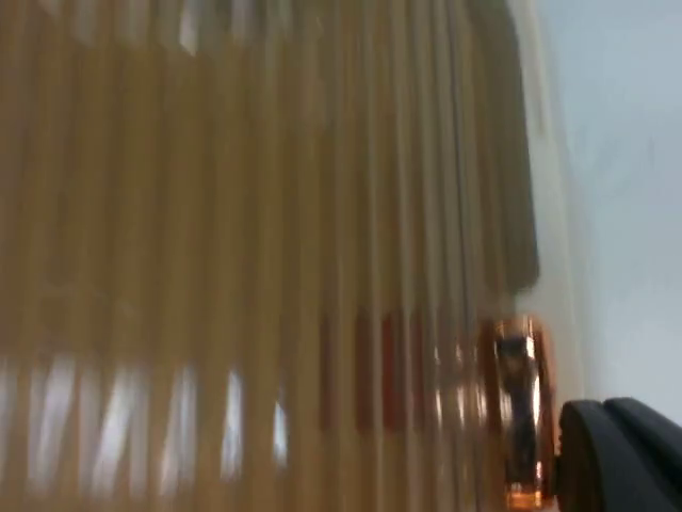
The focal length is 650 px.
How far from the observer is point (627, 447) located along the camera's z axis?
0.320ft

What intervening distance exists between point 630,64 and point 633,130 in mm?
35

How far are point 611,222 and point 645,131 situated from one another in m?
0.045

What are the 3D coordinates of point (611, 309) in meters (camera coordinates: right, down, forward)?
(0.118, 0.019, 0.293)

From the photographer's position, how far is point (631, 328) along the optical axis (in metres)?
0.287

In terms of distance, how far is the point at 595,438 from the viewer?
0.100 m

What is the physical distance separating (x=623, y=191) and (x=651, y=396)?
0.306ft

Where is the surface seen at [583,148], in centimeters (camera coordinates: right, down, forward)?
(11.5, -5.8, 31.9)

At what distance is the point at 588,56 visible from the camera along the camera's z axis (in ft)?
1.080

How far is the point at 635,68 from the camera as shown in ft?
1.029

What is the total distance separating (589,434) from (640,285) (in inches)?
8.23

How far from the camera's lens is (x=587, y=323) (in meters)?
0.296

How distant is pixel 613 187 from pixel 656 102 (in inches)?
1.70

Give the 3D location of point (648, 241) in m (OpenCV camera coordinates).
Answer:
(0.134, -0.012, 0.292)

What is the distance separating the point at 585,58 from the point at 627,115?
0.040m

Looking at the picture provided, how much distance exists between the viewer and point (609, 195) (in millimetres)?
306

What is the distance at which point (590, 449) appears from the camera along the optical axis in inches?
3.90

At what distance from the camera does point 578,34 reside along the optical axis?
335mm
